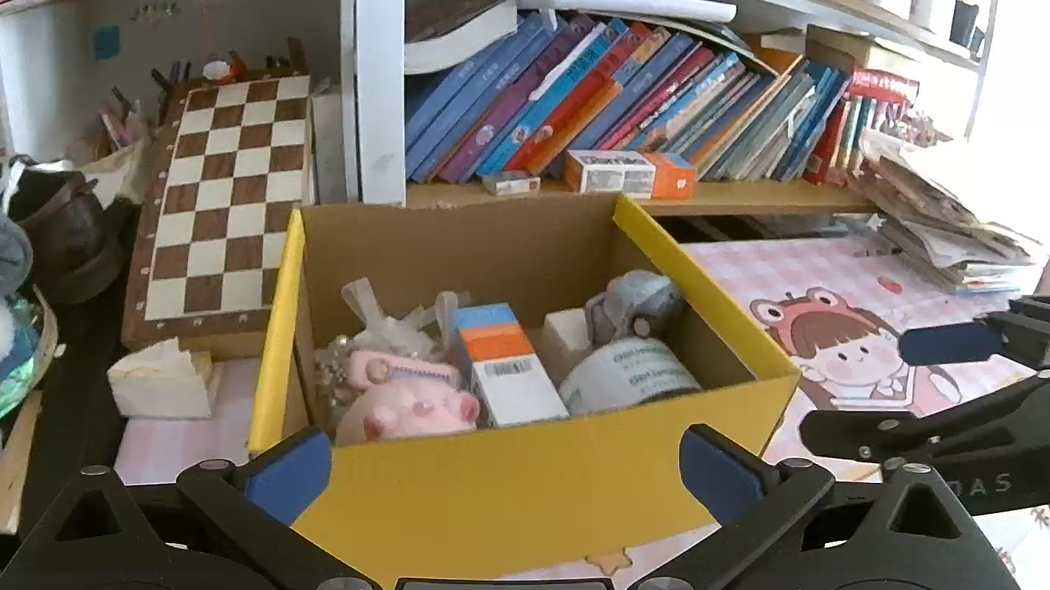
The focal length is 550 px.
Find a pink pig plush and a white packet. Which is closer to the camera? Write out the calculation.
Pink pig plush: pixel (417, 416), depth ~ 22.5 cm
White packet: pixel (161, 379), depth ~ 30.9 cm
Depths: 22.5 < 30.9
Closer: pink pig plush
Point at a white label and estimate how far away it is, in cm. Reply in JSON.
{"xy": [626, 379], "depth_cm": 27.6}
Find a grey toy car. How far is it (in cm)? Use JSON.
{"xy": [633, 305], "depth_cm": 29.9}
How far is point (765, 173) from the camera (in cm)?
70.6
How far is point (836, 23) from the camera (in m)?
0.672
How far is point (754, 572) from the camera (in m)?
0.061
